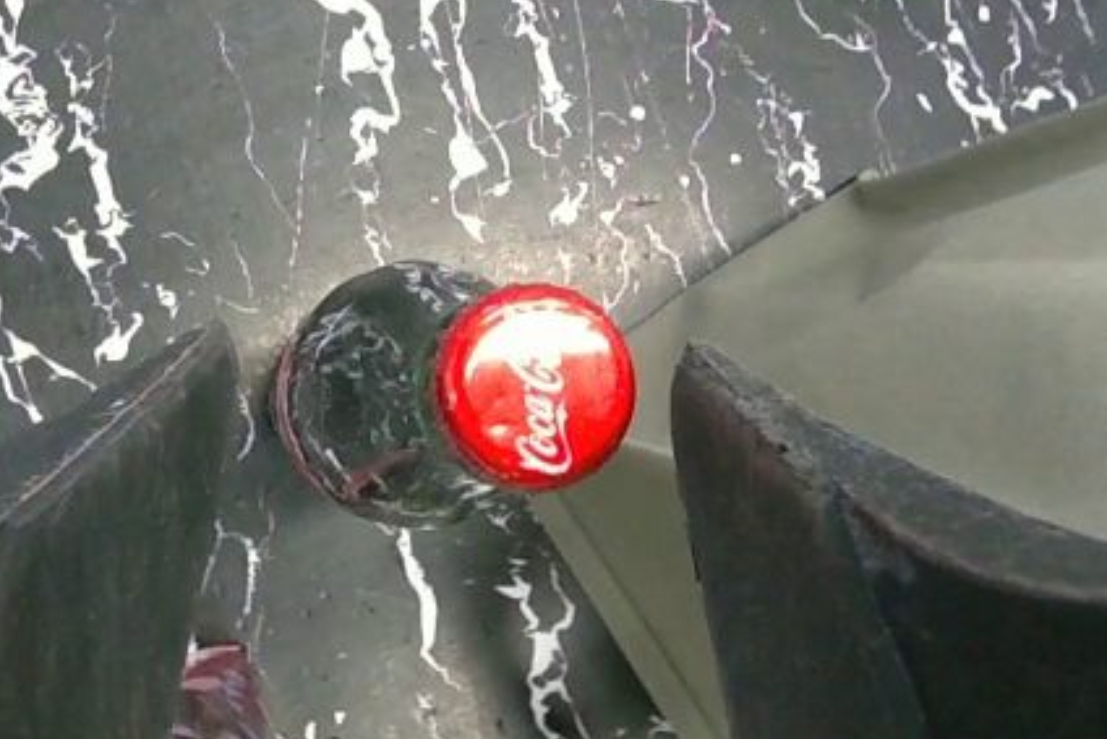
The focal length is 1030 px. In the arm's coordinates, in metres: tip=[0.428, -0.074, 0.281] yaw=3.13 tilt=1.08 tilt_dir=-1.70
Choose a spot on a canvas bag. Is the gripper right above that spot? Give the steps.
Canvas bag: pixel (1053, 275)
Spot straight below the gripper: (445, 359)
Gap right in the picture ~ 0.157 m
Gap up in the picture ~ 0.027 m
Picture right, in the arm's axes = (cos(yaw), sin(yaw)) = (cos(3.13), sin(3.13)) = (-1.000, 0.012)
Picture up, in the arm's axes = (-sin(yaw), cos(yaw)) = (-0.012, -1.000)
Move = gap right * picture right + gap up * picture up = 0.157 * (-1.000, 0.012) + 0.027 * (-0.012, -1.000) = (-0.157, -0.025) m
Goal = tip + move = (0.428, -0.074) + (-0.157, -0.025) = (0.271, -0.099) m
Length of the move = sqrt((-0.157)**2 + (-0.025)**2) = 0.159 m
Lined up (within 0.02 m)? 0.159 >= 0.02, so no
